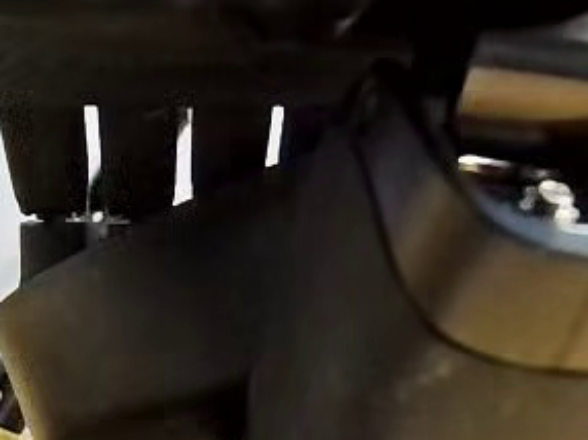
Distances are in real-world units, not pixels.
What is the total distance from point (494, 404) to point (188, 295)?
0.04 m

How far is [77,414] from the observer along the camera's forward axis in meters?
0.09

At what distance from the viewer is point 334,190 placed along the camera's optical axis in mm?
66

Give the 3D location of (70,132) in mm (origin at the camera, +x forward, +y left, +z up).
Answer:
(115, 44, 17)

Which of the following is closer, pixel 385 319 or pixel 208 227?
pixel 385 319

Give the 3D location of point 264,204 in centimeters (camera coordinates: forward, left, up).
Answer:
(8.1, 0.4, 0.2)

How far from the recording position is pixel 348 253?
0.06 metres

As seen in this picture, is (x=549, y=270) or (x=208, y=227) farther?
(x=208, y=227)

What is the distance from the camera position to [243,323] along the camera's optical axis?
8.1cm

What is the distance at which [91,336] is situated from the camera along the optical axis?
0.288 feet

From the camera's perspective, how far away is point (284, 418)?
0.07 m

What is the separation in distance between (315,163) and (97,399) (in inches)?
1.91

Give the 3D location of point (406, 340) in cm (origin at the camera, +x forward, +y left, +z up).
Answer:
(6.1, -1.0, -1.1)

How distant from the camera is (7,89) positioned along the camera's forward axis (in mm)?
74

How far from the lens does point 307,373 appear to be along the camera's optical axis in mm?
71

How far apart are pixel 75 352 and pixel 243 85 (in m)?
0.05

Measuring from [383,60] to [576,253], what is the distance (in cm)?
2.5

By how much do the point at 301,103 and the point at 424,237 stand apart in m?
0.03

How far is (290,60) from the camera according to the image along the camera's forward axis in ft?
0.22

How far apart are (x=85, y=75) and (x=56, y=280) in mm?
35
